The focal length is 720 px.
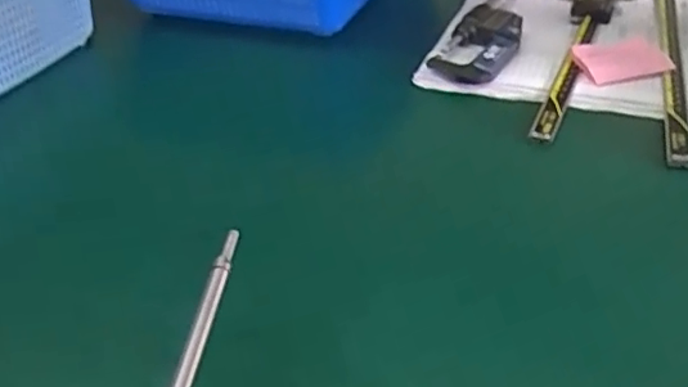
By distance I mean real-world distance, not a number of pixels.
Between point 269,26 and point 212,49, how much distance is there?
56 mm

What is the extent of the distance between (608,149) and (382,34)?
0.213 metres

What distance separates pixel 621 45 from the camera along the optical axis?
551 mm

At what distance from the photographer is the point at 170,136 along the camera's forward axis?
60.7 centimetres

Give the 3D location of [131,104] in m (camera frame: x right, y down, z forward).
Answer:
(-0.173, -0.074, 0.608)

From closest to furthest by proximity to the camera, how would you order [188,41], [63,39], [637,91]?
1. [637,91]
2. [63,39]
3. [188,41]

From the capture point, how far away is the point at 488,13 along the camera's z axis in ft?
1.913

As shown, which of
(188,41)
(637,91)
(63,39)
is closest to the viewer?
(637,91)

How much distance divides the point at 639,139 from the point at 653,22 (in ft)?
0.521

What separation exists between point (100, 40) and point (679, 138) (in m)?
0.460

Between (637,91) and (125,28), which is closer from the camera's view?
(637,91)

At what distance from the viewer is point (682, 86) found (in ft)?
1.620

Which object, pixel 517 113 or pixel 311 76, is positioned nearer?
pixel 517 113

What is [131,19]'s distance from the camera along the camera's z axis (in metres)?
0.626

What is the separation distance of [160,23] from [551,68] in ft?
1.103

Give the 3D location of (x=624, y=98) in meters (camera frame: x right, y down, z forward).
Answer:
(0.201, -0.068, 0.499)

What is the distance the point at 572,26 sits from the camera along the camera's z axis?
59.2cm

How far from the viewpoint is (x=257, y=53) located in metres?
0.612

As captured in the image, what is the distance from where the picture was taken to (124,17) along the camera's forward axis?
61.9 centimetres

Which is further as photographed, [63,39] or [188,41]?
[188,41]

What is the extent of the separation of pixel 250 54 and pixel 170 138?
3.78 inches

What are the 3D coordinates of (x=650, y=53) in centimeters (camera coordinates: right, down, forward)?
(23.7, -10.9, 53.5)

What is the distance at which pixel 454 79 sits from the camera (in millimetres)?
528
